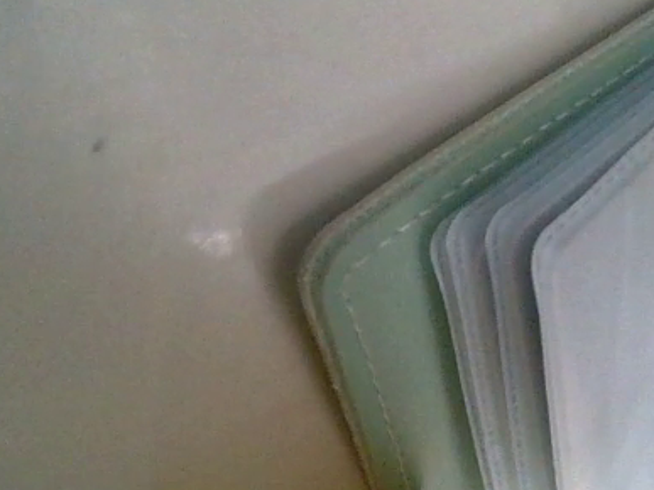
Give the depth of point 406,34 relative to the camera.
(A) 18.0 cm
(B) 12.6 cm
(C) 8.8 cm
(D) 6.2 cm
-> (D)
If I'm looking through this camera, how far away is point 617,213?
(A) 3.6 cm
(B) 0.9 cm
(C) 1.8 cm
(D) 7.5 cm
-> (D)
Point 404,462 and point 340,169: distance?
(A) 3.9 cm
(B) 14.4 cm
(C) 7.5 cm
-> (A)
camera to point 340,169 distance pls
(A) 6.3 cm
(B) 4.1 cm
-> (A)
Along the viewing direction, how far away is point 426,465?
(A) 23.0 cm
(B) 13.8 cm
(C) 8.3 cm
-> (C)
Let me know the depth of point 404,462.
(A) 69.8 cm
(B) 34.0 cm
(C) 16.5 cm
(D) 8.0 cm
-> (D)
